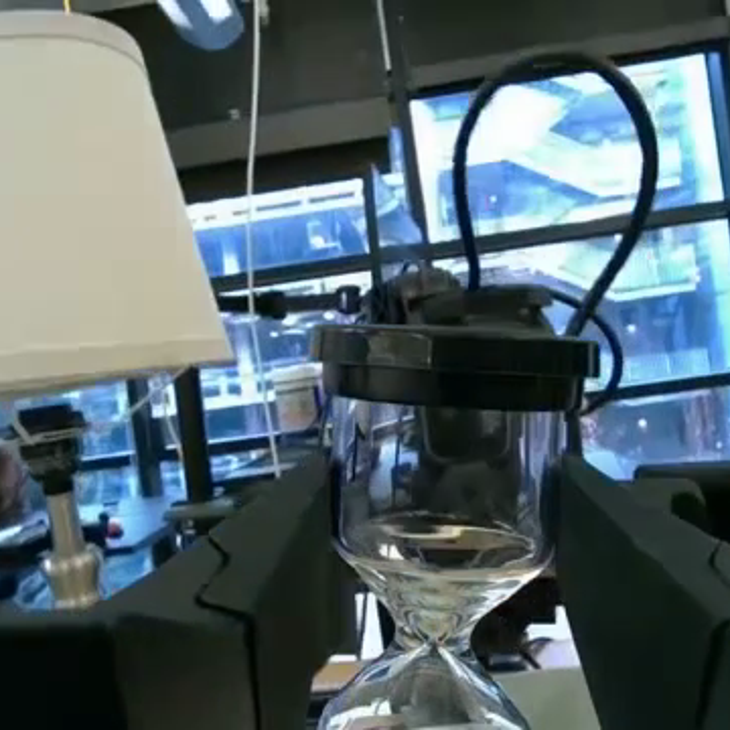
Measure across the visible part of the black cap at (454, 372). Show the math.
True size ≈ 1.0 cm
Opposite edges: (453, 406), (457, 327)
Size in the image = √((457 - 453)² + (406 - 327)²) = 79 px
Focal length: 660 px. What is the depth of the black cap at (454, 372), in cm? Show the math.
Distance = focal length × true size / size in the image = 660 × 1.0 / 79 = 8.4 cm
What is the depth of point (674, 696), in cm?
6.7
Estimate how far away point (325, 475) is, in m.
0.10
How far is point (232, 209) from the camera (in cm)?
312.8
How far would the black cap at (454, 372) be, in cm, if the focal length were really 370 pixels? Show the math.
Distance = focal length × true size / size in the image = 370 × 1.0 / 79 = 4.7 cm
